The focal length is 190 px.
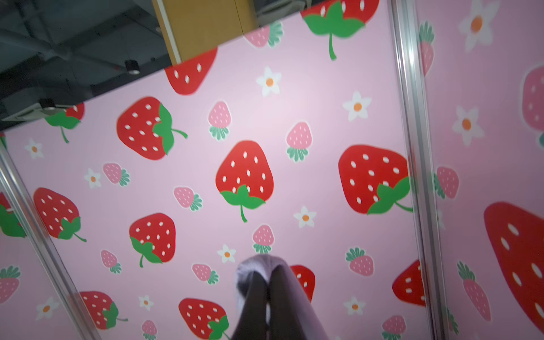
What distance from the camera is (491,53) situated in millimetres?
247

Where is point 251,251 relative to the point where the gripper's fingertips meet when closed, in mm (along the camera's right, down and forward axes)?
(-53, 194, 490)

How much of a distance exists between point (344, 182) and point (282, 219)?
0.640 ft

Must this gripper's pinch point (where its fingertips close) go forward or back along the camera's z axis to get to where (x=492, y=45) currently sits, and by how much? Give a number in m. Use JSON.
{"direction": "forward", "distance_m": 0.149}

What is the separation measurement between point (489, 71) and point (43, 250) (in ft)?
4.003

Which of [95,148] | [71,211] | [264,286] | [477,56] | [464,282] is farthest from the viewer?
[71,211]

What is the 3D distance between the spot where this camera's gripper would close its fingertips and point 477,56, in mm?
392

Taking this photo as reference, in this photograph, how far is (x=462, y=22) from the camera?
278mm

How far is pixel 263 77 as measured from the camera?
472 millimetres

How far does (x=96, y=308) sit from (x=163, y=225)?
474mm

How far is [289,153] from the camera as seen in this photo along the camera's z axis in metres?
0.503

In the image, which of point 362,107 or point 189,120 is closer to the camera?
point 362,107

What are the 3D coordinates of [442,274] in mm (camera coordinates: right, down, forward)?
(438, 257, 478)

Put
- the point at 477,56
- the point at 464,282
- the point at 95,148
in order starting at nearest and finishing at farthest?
the point at 477,56 → the point at 464,282 → the point at 95,148

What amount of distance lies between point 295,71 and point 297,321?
0.477m

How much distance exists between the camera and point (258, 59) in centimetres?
46.4

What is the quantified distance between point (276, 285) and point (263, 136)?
17.49 inches

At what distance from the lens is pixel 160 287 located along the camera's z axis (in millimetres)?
666

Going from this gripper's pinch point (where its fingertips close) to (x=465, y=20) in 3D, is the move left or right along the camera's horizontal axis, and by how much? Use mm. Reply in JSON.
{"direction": "right", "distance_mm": 284}

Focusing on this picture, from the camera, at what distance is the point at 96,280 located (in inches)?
27.57

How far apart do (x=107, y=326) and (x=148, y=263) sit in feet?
1.169

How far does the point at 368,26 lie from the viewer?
0.415 m

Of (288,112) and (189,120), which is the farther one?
(189,120)

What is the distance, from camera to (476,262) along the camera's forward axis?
35.9 cm

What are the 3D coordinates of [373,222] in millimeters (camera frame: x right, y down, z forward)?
(280, 141, 508)

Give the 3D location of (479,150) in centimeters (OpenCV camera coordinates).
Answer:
(33.0, -2.3, 29.7)

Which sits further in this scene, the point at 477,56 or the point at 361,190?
the point at 361,190
